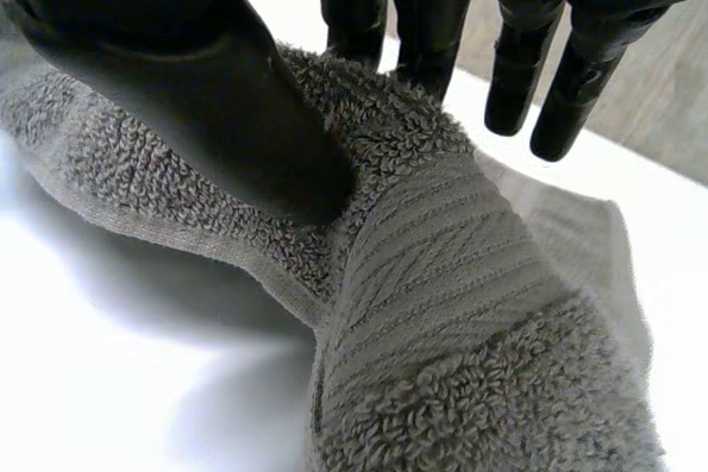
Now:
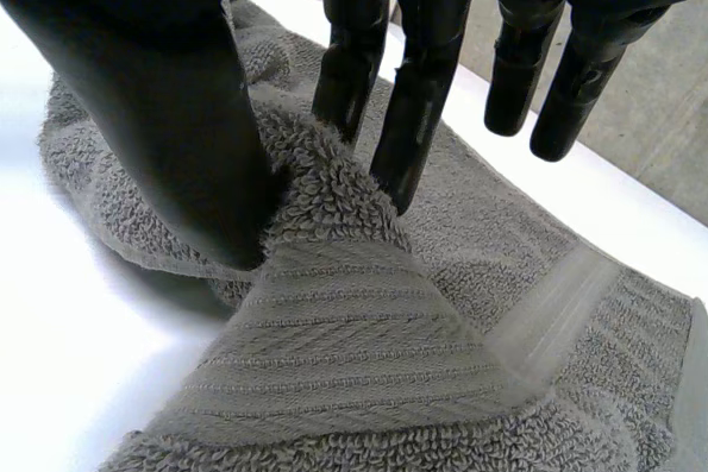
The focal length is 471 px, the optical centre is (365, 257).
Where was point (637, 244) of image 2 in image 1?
[636, 206]
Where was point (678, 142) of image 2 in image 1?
[658, 104]
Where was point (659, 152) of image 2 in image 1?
[641, 117]
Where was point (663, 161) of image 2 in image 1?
[646, 124]
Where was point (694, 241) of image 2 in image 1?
[688, 197]
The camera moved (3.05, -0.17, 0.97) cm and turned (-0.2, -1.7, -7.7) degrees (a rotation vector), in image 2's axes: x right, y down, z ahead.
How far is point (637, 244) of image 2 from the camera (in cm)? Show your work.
In image 1: (636, 206)
Lens distortion: small
Without the rotation = (636, 206) rotated by (0.2, 1.7, 7.7) degrees = (660, 242)
Disparity in x = 660 - 637 = 23 px
Pixels from centre = 660 - 365 = 295 px
Depth = (focal length * move right - pixels from centre * move ahead) / disparity = (471 * 3.05 - 295 * 0.97) / 23 = (1436.55 - 286.15) / 23 = 1150.4 / 23 = 50.0 cm
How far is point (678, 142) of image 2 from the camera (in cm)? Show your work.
In image 1: (658, 104)
Lens distortion: small
Without the rotation = (658, 104) rotated by (0.2, 1.7, 7.7) degrees = (697, 142)
Disparity in x = 697 - 678 = 19 px
Pixels from centre = 697 - 365 = 332 px
Depth = (focal length * move right - pixels from centre * move ahead) / disparity = (471 * 3.05 - 332 * 0.97) / 19 = (1436.55 - 322.04) / 19 = 1114.51 / 19 = 58.7 cm
